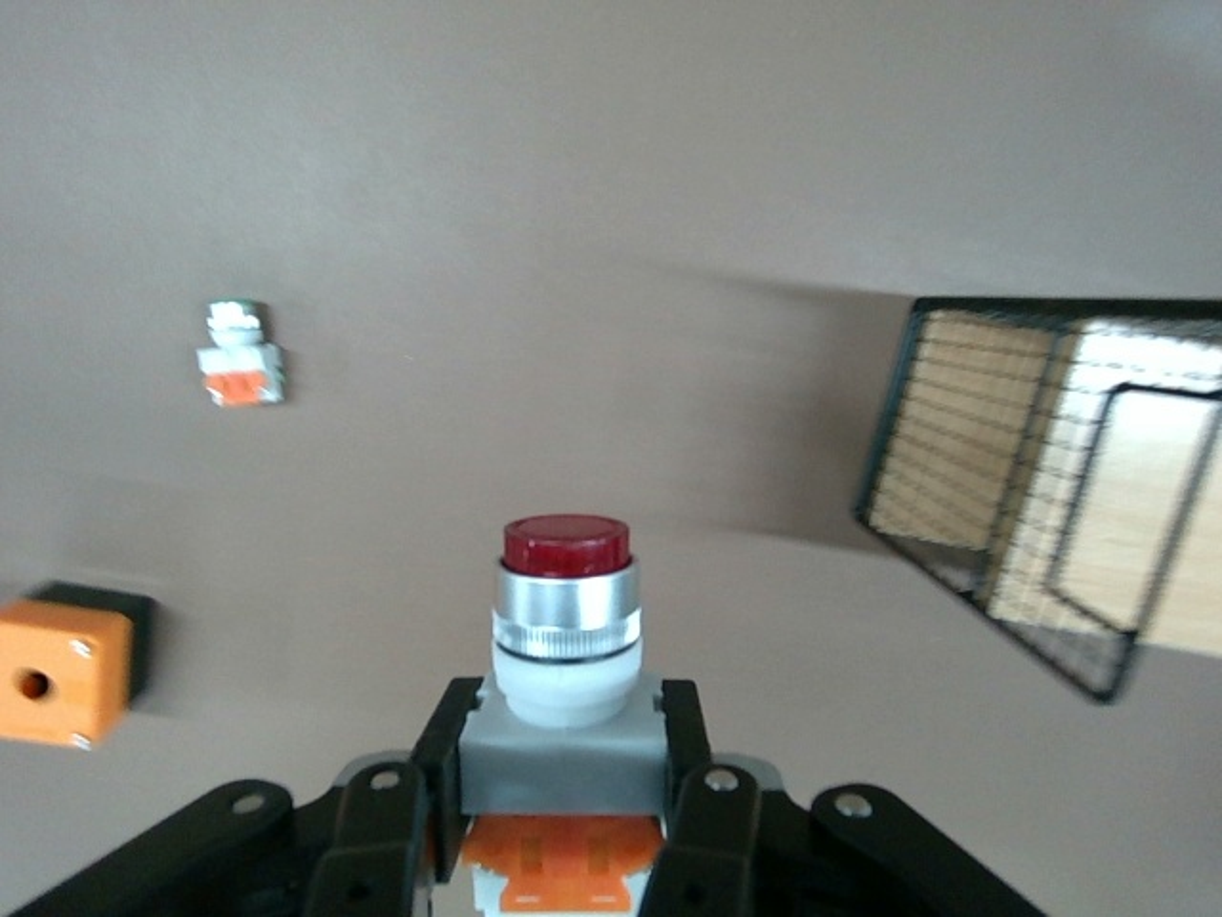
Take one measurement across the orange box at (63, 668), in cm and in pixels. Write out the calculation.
Real size ~ 8.5 cm
Edges: (58, 745), (68, 606)
Apparent size = sqrt((68 - 58)**2 + (745 - 606)**2) = 139 px
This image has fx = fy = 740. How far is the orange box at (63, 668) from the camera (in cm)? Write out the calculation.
Distance = focal length * real size / apparent size = 740 * 8.5 / 139 = 45.3 cm
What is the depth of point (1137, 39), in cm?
46.1
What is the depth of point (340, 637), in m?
0.520
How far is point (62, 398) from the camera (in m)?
0.470
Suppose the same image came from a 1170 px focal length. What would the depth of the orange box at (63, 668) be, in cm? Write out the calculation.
Distance = focal length * real size / apparent size = 1170 * 8.5 / 139 = 71.5 cm
